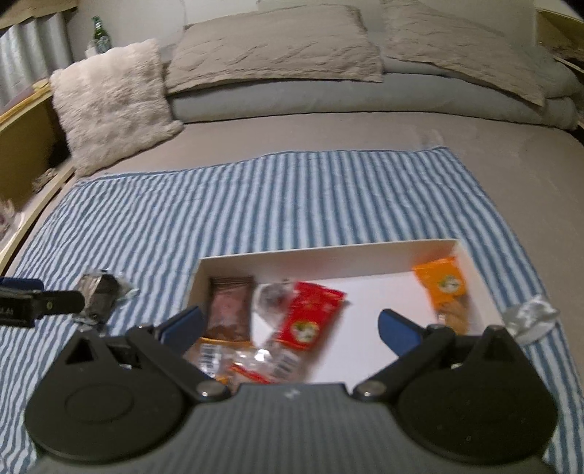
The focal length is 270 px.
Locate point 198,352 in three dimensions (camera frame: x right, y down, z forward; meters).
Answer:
(-0.090, 0.100, 0.236)

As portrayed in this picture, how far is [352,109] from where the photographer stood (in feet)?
2.441

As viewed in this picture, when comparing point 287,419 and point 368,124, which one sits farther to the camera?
point 368,124

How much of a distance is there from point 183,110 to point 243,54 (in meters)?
0.261

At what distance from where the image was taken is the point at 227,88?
71.1cm

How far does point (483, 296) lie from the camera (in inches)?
9.30

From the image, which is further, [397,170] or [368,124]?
[368,124]

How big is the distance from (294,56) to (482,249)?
72.5 centimetres

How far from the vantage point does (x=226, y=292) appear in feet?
1.004

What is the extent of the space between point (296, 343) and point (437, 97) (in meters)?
0.884

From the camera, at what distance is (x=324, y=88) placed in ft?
2.337

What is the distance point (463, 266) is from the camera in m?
0.273

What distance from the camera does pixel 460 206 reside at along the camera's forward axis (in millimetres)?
378

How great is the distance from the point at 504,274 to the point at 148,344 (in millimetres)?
393

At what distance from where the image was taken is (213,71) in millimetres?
665

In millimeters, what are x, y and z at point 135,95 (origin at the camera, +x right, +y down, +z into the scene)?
(-440, -430, 574)

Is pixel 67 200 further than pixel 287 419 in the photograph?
Yes
